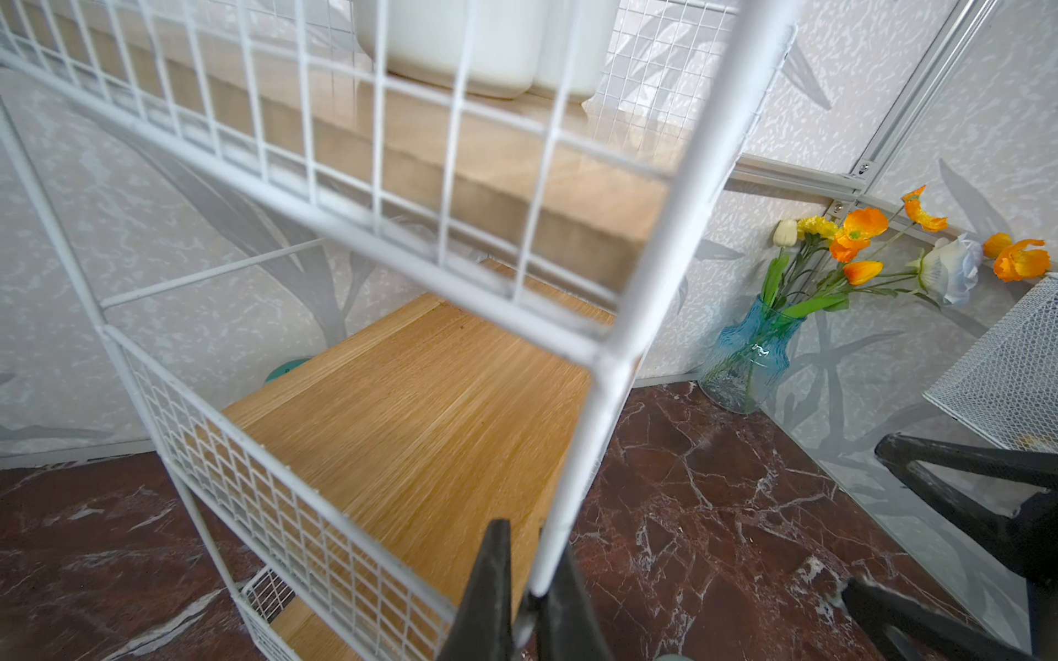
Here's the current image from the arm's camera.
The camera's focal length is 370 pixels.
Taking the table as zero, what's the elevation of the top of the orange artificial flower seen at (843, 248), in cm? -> Around 33.5 cm
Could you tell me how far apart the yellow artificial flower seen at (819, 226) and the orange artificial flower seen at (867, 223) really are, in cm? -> Around 13.0 cm
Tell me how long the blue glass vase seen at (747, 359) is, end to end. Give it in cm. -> Around 19.3 cm
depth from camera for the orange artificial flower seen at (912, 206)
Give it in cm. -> Around 52.3 cm
